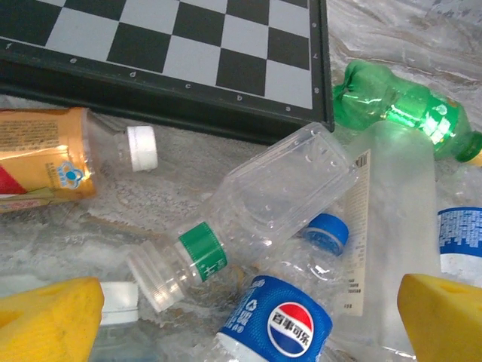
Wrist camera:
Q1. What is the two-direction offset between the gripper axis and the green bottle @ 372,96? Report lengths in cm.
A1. right: 10.7; up: 2.9

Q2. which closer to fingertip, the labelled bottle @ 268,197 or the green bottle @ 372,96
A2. labelled bottle

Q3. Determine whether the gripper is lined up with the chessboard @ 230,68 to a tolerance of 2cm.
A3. No

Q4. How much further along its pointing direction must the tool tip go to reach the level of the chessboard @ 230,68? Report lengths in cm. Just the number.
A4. 18.2

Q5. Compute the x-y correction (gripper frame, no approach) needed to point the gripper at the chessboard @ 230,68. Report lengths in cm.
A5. left: 1.5; up: 5.2

